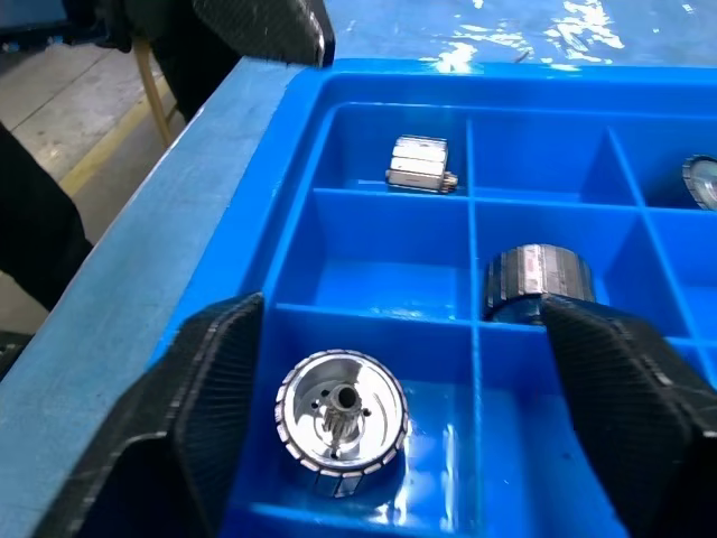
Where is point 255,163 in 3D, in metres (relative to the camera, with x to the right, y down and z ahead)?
(-0.030, -0.034, 0.139)

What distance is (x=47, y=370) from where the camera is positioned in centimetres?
15.2

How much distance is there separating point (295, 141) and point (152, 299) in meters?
0.08

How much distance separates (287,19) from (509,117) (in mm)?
104

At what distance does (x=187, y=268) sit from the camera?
0.18 m

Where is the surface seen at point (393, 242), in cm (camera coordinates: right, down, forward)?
(1.5, -1.0, 15.7)

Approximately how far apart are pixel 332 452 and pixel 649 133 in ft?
0.51

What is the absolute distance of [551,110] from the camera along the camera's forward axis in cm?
15.8

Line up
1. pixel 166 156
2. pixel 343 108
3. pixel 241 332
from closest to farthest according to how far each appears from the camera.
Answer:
pixel 241 332 → pixel 343 108 → pixel 166 156

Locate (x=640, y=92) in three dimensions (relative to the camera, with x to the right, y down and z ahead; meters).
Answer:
(0.100, -0.062, 0.150)

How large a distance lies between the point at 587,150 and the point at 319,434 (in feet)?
0.46

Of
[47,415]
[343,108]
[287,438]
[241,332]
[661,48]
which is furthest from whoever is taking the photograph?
[661,48]

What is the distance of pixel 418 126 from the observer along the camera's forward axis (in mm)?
169

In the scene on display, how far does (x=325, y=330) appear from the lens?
0.400 ft

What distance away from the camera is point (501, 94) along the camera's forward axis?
0.16 metres

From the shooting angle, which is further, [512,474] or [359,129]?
[359,129]

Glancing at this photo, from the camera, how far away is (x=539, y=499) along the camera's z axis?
0.369ft

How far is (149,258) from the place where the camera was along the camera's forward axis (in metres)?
0.19

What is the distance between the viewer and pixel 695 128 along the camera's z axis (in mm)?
155

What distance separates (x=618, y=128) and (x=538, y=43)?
0.641 ft

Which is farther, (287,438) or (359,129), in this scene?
(359,129)

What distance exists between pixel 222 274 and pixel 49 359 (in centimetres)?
9.1
